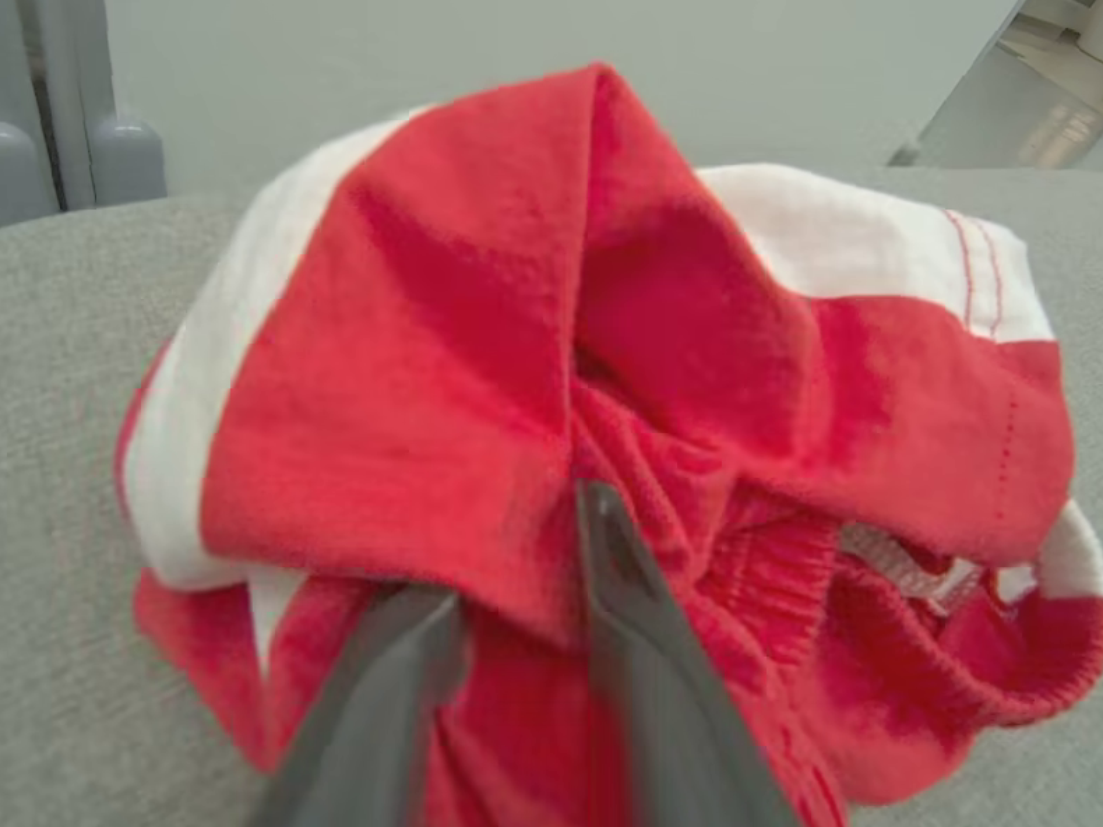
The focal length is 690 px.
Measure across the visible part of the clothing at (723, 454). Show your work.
Real span ≈ 17.5 cm
Endpoints: (159, 645), (1054, 342)
Apparent span = √((1054 - 159)² + (645 - 342)²) = 945 px
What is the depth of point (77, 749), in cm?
11.4
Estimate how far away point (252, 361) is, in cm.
8.9
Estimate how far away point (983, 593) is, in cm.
13.6
